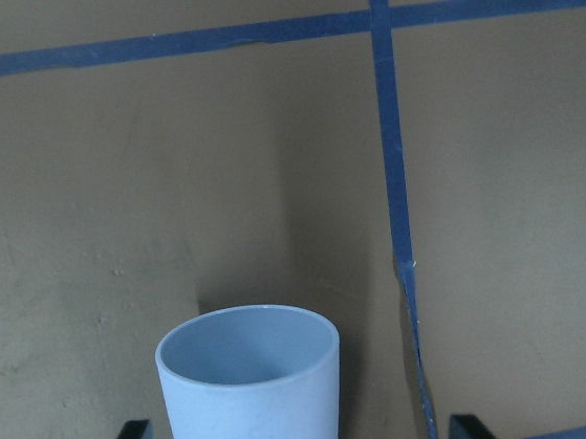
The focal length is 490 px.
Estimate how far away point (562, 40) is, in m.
0.240
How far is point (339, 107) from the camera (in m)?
0.236
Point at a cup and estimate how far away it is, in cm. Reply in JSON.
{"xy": [248, 372], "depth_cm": 24.9}
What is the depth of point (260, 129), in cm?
23.4
